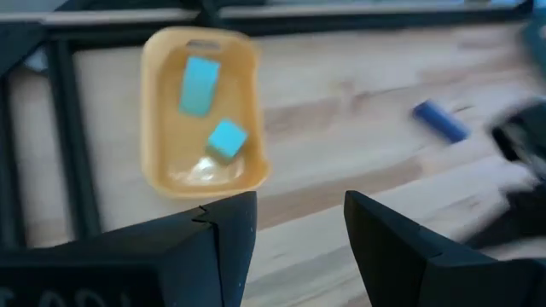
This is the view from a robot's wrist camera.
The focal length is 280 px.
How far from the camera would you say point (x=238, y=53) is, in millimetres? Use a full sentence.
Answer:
Looking through the camera, point (x=238, y=53) is about 283 mm away.
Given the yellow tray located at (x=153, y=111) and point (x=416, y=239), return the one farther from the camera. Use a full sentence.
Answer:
Between the yellow tray located at (x=153, y=111) and point (x=416, y=239), the one lying at greater depth is the yellow tray located at (x=153, y=111).
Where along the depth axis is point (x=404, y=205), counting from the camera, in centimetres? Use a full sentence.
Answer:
Point (x=404, y=205) sits 34.5 cm from the camera.
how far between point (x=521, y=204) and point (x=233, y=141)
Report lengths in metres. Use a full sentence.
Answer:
The distance separating point (x=521, y=204) and point (x=233, y=141) is roughly 0.223 m.
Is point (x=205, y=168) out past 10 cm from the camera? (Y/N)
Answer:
Y.
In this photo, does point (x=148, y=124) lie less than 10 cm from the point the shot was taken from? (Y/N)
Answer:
N.
